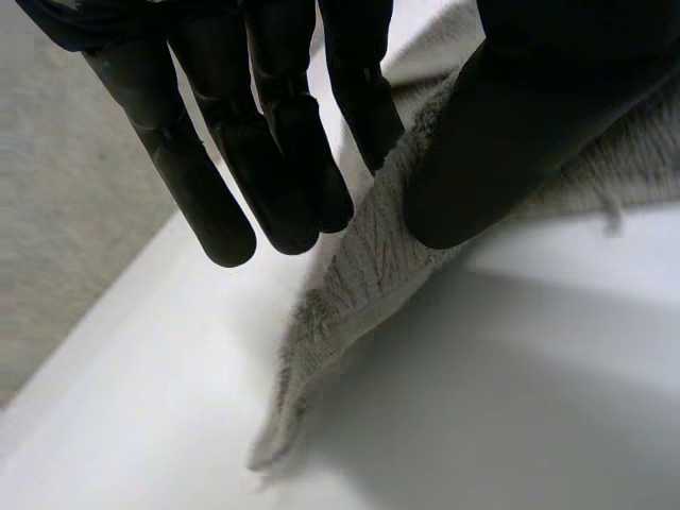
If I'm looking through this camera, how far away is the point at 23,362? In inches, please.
I'd say 17.8 in.

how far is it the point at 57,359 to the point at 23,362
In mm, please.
Roughly 64 mm in a straight line.

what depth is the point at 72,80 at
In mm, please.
The camera is 444 mm from the point at 72,80.

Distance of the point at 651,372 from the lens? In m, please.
About 0.116 m.

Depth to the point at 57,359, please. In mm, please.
It's about 423 mm away.

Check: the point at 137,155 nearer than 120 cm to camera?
Yes

